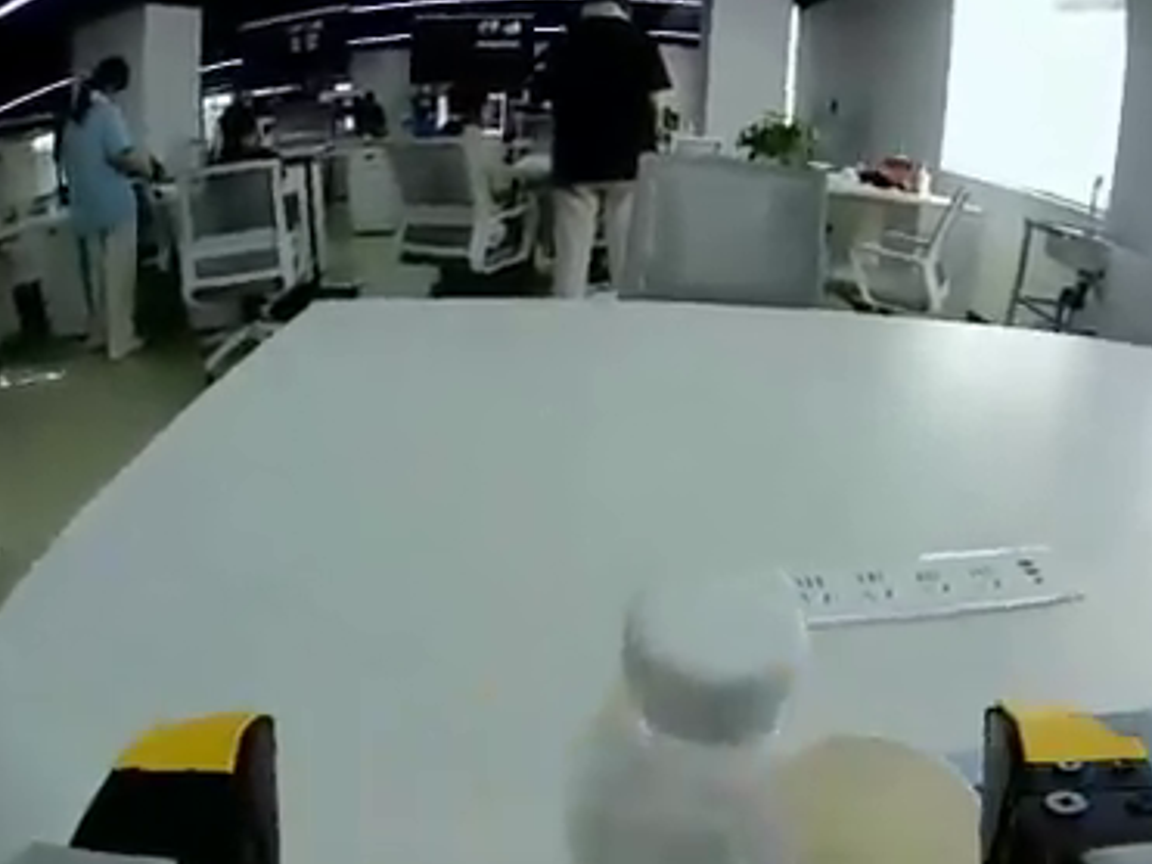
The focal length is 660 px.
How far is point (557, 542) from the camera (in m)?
0.41
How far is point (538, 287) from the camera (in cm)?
288.3
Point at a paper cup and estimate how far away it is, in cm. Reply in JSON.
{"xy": [880, 825], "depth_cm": 17.2}
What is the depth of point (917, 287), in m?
2.42
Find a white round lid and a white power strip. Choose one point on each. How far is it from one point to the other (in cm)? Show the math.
White round lid: pixel (715, 648), depth ≈ 10.1 cm
White power strip: pixel (936, 585), depth ≈ 37.7 cm
Difference in the image plane ≈ 19.1 cm
Depth difference = 37.7 - 10.1 = 27.6 cm
Distance = √(difference in the image plane² + depth difference²) = √(19.1² + 27.6²) = 33.6 cm
